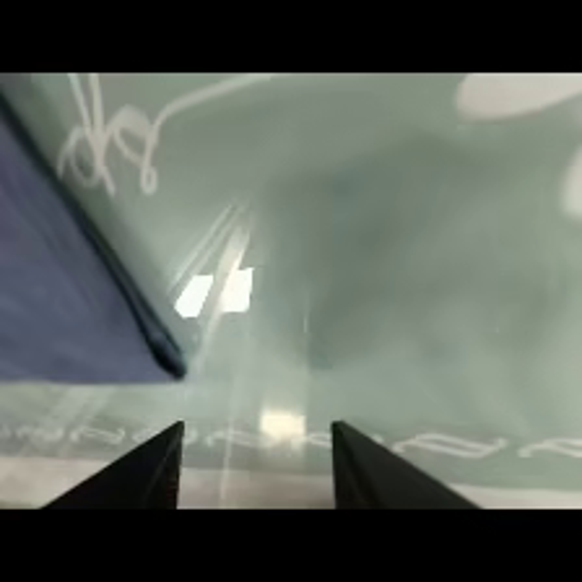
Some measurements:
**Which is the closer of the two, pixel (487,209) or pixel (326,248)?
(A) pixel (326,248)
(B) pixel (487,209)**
B

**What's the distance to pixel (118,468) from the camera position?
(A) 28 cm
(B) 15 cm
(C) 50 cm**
B

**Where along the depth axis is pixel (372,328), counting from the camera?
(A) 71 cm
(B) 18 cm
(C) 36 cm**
B

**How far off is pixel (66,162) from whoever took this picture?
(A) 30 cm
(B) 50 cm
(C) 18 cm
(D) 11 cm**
C

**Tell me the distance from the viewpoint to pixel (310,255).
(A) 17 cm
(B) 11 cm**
A

